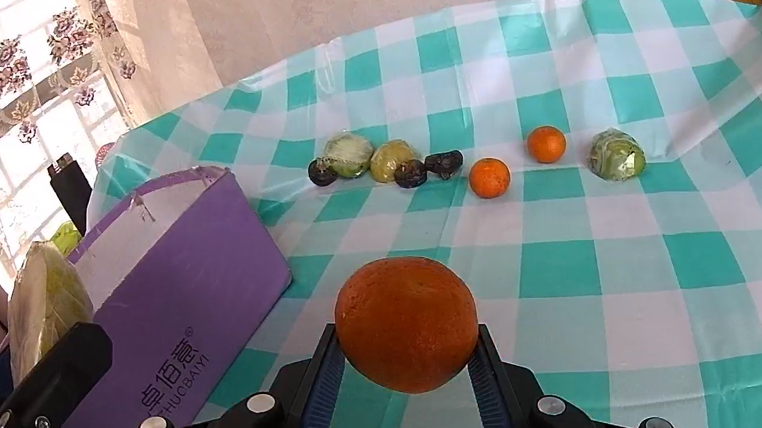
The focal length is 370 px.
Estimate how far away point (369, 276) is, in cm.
11.2
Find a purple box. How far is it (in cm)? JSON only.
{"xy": [181, 270], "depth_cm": 21.9}
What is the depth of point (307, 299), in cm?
30.2
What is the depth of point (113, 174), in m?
0.37
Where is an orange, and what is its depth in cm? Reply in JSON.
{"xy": [490, 175], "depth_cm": 31.9}
